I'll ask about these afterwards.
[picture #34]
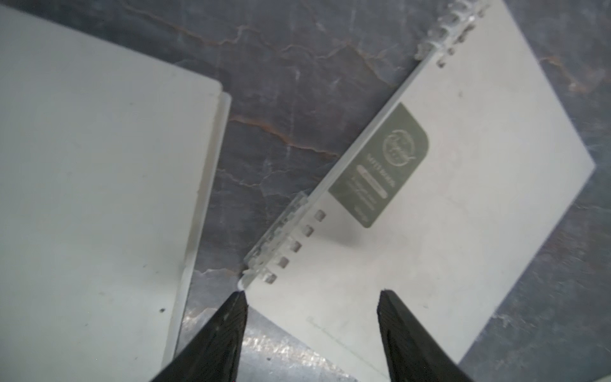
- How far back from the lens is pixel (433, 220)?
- 13.6 centimetres
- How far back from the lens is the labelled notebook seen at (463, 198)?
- 13.8 centimetres
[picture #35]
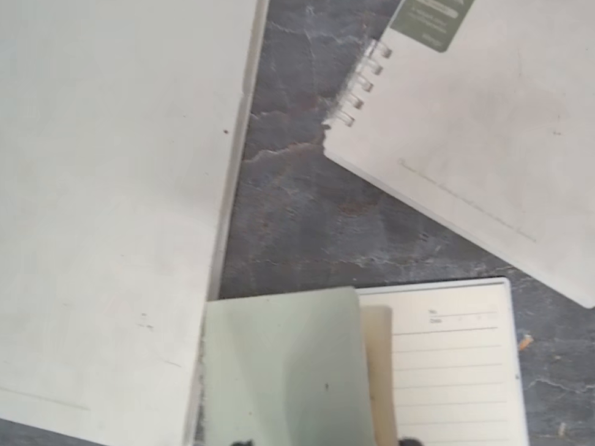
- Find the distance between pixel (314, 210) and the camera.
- 21.8 centimetres
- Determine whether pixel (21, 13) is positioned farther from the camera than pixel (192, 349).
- yes
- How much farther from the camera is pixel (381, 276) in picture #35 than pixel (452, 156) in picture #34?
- 7.3 centimetres
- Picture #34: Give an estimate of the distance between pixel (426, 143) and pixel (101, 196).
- 17.2 centimetres
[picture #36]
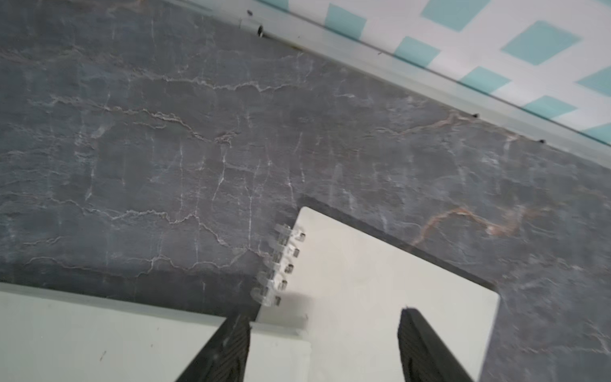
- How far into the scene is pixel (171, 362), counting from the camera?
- 15.3 centimetres
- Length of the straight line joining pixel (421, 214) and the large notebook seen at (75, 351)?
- 21.5 centimetres
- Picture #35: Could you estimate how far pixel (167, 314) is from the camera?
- 21.5 centimetres
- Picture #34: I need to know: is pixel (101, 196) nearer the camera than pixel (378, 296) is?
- yes
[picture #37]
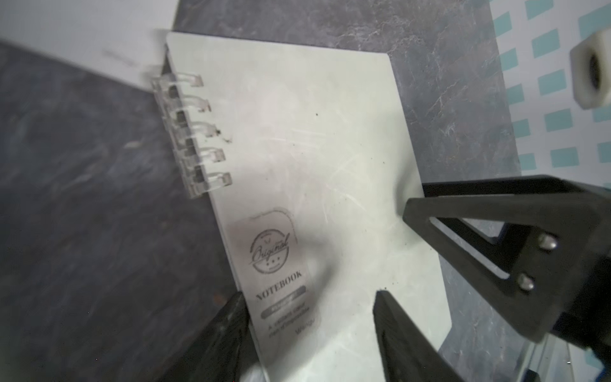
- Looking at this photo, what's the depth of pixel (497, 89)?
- 31.6 centimetres
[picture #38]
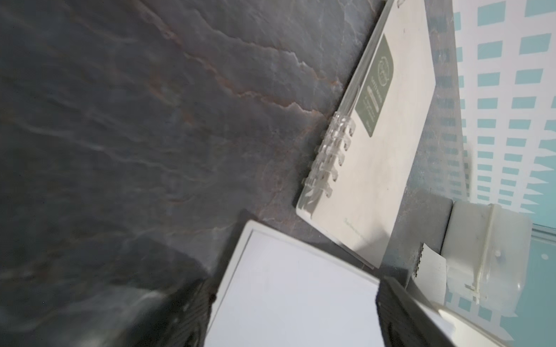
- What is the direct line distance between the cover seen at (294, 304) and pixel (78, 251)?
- 10.9 centimetres
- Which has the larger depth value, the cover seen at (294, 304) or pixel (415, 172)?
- pixel (415, 172)
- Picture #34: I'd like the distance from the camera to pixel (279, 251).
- 12.0 centimetres
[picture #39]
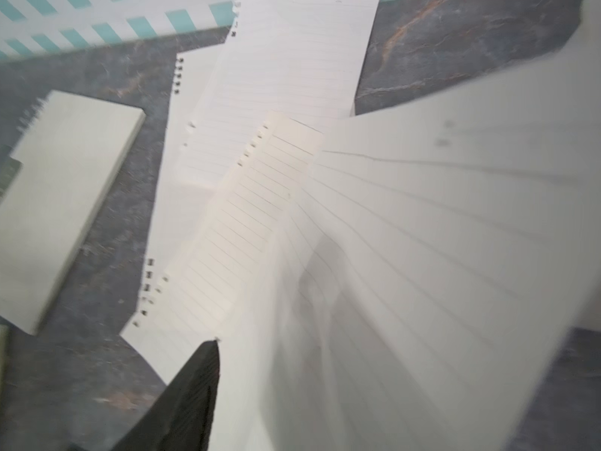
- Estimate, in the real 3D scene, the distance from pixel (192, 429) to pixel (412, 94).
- 23.9 centimetres
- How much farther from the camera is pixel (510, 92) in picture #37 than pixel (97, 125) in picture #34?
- 30.3 centimetres
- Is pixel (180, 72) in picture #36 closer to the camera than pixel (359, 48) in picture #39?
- yes
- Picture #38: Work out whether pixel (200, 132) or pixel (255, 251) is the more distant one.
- pixel (255, 251)
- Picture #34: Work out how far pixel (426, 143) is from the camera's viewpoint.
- 13.0 centimetres
